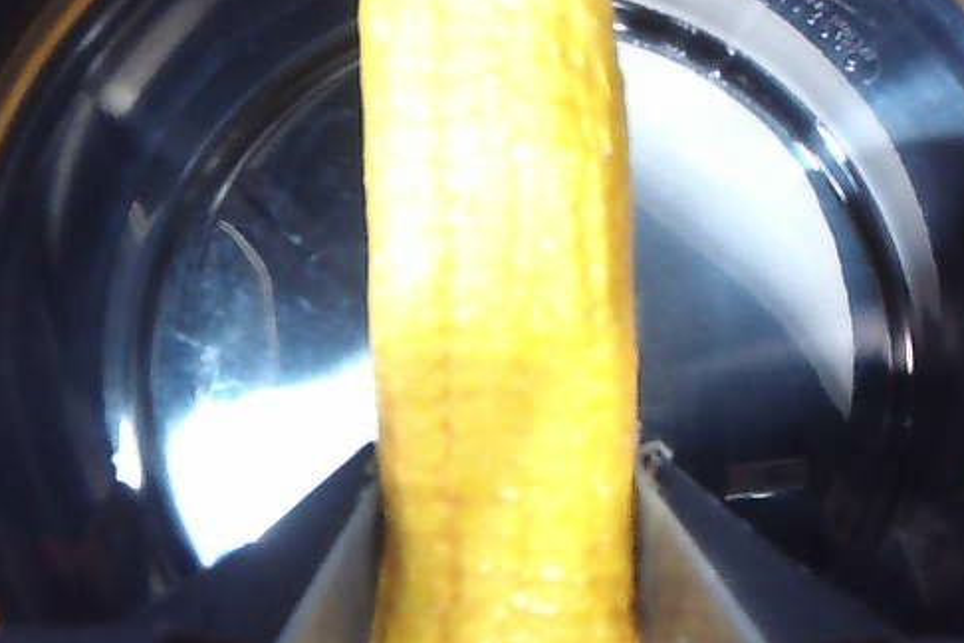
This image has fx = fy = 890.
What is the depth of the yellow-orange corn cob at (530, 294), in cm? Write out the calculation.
True span: about 3.3 cm
Endpoints: (367, 296), (633, 294)
Apparent span = sqrt((633 - 367)^2 + (296 - 294)^2) = 266 px
Distance from the camera = focal length * true span / apparent span = 890 * 3.3 / 266 = 11.0 cm
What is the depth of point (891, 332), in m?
0.185
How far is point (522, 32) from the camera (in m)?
0.106
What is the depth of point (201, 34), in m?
0.156
